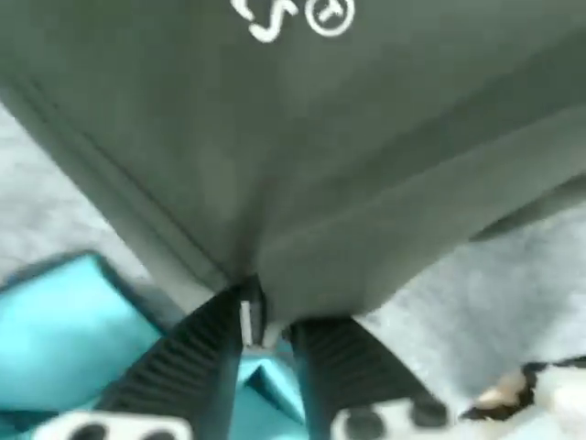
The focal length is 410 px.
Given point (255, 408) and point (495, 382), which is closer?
point (255, 408)

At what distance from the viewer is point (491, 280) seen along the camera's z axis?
188 millimetres

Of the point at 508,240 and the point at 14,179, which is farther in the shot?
the point at 508,240

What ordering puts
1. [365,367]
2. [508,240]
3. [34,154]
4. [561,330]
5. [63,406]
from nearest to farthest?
1. [365,367]
2. [34,154]
3. [63,406]
4. [508,240]
5. [561,330]

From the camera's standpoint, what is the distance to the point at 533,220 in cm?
17.4

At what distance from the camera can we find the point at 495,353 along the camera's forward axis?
21.6 centimetres

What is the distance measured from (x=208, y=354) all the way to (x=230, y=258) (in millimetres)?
44

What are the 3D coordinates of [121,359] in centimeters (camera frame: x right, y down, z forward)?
(-6.6, 5.4, 16.1)

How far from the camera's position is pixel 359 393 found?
0.08m

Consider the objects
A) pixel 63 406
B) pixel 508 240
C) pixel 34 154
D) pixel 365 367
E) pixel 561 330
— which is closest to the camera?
pixel 365 367

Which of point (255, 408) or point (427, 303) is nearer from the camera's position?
point (255, 408)

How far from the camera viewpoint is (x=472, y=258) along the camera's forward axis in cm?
18.0

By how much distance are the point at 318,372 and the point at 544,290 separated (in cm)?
15.4

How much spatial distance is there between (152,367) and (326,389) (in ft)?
0.12

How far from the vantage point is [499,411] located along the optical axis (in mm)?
249

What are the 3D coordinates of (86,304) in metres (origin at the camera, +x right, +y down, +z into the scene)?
(-0.075, 0.030, 0.151)

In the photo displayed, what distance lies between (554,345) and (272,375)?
16.3 centimetres

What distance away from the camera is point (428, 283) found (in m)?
0.18

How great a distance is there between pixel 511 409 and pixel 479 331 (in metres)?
0.08

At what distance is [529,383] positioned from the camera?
9.28 inches

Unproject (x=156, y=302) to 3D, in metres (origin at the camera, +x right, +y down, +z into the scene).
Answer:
(-0.054, 0.032, 0.164)

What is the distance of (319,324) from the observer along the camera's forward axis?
113 mm

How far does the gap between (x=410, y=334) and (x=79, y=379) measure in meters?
0.14
